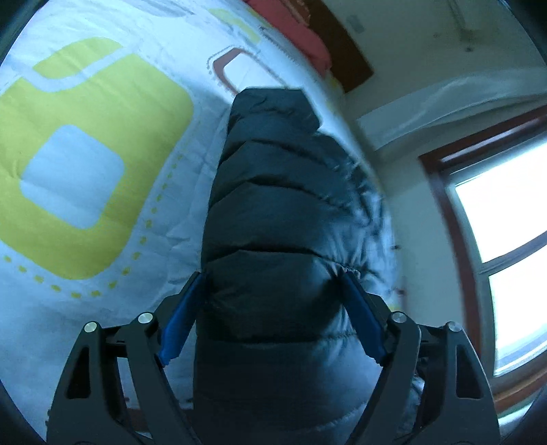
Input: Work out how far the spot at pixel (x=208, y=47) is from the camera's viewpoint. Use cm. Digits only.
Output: 23.2
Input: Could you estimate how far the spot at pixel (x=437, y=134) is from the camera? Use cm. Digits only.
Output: 77.1
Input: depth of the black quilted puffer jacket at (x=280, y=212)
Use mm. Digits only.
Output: 123
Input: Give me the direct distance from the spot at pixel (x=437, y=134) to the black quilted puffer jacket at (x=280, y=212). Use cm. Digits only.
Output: 115.8
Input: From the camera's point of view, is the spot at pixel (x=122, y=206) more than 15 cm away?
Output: No.
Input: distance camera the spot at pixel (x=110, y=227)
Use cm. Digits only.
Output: 9.9
